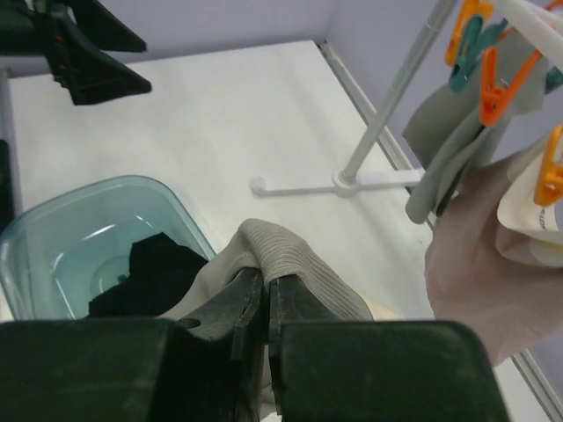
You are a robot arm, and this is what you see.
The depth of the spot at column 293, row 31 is 88.8 cm.
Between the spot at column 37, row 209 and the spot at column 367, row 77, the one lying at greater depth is the spot at column 367, row 77.
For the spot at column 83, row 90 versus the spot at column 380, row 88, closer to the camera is the spot at column 83, row 90.
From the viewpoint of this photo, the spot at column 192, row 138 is 70.1 cm away.
